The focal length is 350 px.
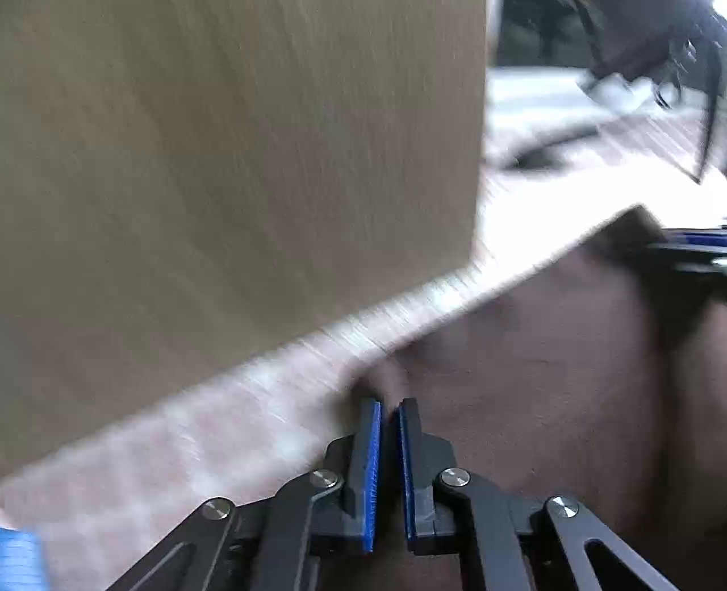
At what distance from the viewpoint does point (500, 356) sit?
0.515ft

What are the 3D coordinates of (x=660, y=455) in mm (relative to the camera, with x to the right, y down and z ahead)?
(154, 82, 116)

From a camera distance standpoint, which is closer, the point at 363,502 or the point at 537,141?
the point at 363,502

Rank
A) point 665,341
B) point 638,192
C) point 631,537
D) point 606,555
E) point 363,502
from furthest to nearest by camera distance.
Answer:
point 638,192, point 665,341, point 631,537, point 363,502, point 606,555

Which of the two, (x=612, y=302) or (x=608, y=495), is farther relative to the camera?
(x=612, y=302)

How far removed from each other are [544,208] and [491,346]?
104 mm

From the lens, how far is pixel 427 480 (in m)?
0.074

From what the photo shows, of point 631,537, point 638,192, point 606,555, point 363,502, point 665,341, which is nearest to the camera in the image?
point 606,555

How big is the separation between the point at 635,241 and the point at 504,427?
0.163 metres

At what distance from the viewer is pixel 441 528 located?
0.197 feet

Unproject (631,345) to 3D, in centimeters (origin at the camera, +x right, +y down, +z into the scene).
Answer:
(15.4, 2.7, 15.5)

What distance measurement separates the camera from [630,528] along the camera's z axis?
0.101 metres

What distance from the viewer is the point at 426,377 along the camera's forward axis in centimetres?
15.2

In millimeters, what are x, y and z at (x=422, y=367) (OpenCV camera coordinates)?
(27, 33, 154)

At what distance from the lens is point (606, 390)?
0.469 ft

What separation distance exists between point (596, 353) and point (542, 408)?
48mm

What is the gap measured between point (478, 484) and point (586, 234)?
0.189 m

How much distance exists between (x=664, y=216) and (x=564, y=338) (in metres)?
0.186

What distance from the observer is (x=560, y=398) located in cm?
14.4

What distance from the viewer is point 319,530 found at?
0.061 meters

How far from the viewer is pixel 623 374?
147 mm

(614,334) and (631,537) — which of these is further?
(614,334)

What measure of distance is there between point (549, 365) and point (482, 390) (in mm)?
39
